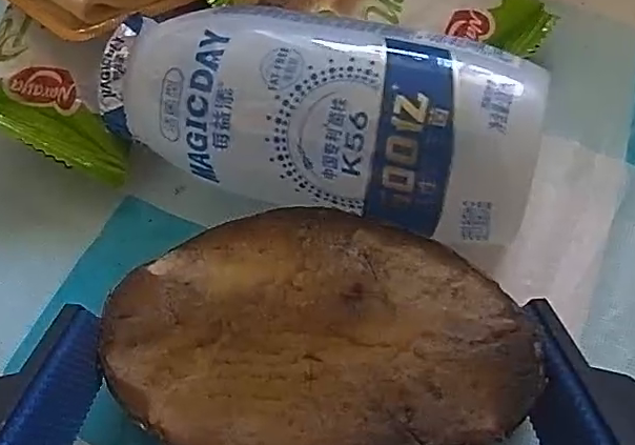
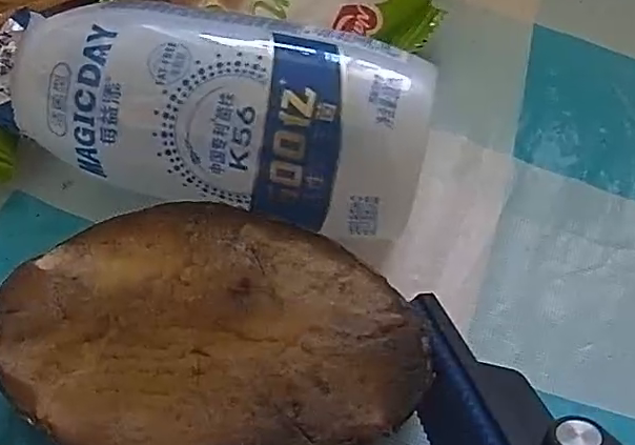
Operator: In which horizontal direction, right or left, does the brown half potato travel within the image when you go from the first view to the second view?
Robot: left
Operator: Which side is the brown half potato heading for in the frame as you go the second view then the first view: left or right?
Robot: right
